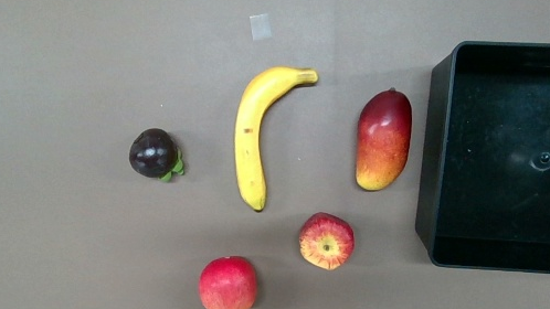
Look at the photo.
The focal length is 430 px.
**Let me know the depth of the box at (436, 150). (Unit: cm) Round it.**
48 cm.

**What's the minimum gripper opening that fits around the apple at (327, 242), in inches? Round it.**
3 in.

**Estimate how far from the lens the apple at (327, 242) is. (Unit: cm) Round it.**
52 cm.

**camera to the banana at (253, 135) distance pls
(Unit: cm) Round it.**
53 cm.

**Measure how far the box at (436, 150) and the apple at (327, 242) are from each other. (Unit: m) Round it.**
0.16 m.

